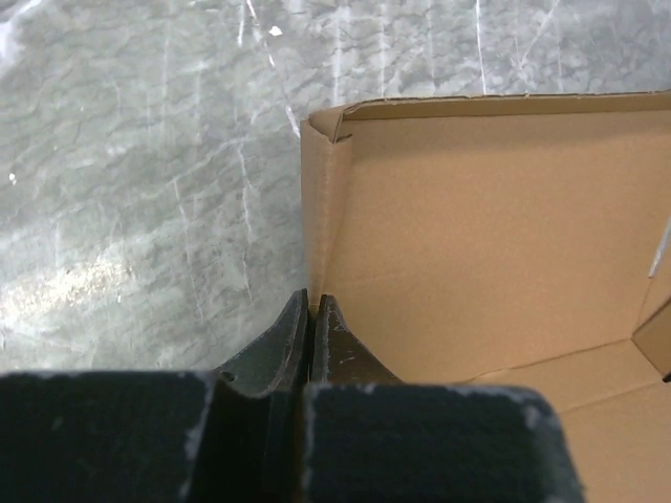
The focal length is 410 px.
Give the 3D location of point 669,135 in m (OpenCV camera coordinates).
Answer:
(0.153, -0.054, 0.185)

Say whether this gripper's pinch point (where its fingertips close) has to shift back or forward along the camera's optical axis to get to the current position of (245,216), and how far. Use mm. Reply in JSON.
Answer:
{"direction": "forward", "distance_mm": 46}

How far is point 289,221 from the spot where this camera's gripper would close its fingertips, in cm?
6.5

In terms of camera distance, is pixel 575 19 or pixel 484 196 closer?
pixel 484 196

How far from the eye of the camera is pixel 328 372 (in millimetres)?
79

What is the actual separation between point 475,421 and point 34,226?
0.187m

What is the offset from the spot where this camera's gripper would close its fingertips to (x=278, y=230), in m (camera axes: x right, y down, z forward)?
(-0.021, -0.029, 0.051)

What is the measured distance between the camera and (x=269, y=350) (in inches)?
3.60

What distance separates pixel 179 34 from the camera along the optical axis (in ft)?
0.649

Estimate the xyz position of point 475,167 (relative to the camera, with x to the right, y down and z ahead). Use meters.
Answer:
(0.055, -0.034, 0.159)

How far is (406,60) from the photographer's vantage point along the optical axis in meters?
0.248

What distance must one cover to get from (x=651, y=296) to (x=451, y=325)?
0.425ft

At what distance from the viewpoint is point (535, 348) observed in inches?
8.46

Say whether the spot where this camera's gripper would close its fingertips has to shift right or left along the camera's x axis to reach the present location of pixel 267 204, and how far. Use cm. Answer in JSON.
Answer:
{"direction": "left", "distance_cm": 2.6}

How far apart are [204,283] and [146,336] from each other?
0.107 ft

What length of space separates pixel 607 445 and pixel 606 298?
0.073 meters

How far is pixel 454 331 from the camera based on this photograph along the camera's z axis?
7.46 inches

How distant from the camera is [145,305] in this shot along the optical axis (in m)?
0.173

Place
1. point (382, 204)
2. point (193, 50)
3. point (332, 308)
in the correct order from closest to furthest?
point (332, 308), point (382, 204), point (193, 50)

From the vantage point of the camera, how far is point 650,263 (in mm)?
216

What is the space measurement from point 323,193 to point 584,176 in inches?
5.11

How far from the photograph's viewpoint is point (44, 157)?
0.550ft

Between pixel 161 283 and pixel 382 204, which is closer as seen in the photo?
pixel 382 204

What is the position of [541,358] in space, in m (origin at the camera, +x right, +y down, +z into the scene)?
(0.112, 0.057, 0.220)

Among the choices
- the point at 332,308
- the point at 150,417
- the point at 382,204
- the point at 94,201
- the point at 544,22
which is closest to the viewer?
the point at 150,417

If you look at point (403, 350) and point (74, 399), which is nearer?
point (74, 399)

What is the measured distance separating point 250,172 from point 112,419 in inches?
6.98
